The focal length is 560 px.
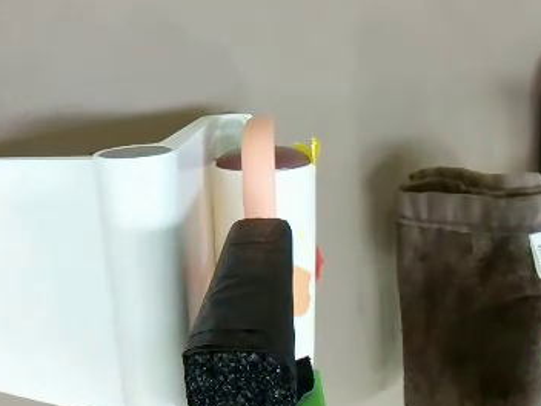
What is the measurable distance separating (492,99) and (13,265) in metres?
0.340

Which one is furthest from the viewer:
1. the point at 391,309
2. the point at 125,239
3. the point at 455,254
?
the point at 391,309

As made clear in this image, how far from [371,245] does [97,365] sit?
0.198 meters

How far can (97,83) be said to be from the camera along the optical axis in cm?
22.9

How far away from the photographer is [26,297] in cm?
19.4

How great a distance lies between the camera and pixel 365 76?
1.025 feet

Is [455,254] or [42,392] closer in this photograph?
[42,392]

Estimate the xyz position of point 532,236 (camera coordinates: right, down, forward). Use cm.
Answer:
(13.3, 1.5, 26.2)

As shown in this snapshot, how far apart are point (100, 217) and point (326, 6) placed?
0.589 feet

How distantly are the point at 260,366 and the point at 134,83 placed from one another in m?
0.178

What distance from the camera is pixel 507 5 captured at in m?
0.381

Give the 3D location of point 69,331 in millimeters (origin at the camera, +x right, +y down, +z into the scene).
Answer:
(-73, 47, 192)

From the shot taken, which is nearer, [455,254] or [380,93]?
[455,254]

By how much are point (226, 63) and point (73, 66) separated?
0.245 feet

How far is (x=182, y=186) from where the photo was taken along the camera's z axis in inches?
6.52

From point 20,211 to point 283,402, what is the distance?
0.439ft

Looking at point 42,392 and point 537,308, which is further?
point 537,308

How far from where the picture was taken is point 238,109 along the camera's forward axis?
10.68 inches

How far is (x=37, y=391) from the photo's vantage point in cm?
20.7

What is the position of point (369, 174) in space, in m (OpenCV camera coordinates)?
(0.059, -0.017, 0.329)

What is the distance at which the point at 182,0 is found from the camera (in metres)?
0.243

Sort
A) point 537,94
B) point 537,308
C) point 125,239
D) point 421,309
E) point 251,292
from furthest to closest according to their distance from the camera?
point 537,94
point 421,309
point 537,308
point 125,239
point 251,292

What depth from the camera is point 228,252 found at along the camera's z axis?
0.138 meters
